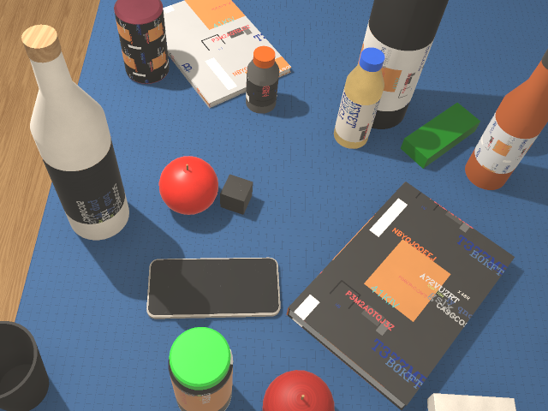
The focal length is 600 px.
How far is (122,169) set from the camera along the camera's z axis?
823 millimetres

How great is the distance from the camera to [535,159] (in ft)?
2.90

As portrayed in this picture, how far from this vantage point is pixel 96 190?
0.68 m

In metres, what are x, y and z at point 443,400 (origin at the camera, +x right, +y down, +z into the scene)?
(0.185, 0.213, 0.658)

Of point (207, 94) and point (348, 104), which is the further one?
point (207, 94)

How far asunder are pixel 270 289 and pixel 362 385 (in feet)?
0.51

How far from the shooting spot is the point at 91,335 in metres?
0.70

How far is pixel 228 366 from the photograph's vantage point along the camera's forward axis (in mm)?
558

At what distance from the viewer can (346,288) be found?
0.73 meters

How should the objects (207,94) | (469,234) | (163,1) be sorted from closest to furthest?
(469,234) < (207,94) < (163,1)

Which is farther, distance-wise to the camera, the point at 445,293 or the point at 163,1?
the point at 163,1

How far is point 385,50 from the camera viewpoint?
30.36 inches

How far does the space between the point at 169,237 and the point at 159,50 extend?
28.1 centimetres

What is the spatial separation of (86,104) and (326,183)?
35.6cm

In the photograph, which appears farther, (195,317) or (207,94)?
(207,94)

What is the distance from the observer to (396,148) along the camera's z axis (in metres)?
0.88

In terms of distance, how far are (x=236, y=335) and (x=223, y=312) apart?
30mm

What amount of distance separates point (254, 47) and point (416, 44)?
290 mm

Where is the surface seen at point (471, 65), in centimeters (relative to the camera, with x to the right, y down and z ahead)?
(32.1, -22.7, 98.0)

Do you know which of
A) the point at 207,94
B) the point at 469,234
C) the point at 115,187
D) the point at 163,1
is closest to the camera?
the point at 115,187

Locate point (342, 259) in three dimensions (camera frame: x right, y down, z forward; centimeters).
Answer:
(8.4, 6.7, 74.7)

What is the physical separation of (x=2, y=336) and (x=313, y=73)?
58.3 centimetres

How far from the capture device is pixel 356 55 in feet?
3.20
